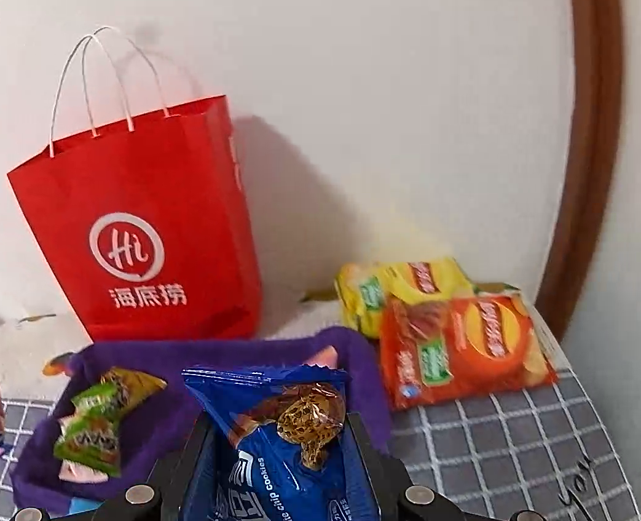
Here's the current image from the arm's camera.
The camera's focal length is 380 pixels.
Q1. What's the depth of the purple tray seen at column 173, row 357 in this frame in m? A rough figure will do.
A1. About 0.39 m

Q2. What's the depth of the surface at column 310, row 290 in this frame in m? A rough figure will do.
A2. About 0.53 m

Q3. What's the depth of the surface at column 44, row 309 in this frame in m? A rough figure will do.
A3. About 0.51 m

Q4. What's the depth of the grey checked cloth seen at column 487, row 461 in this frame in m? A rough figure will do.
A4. About 0.29 m

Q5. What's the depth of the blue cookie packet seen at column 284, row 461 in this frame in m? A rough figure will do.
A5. About 0.09 m

